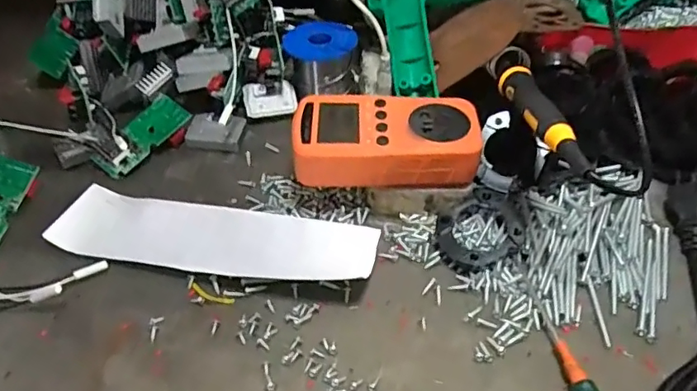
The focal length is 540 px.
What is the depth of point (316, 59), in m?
0.460
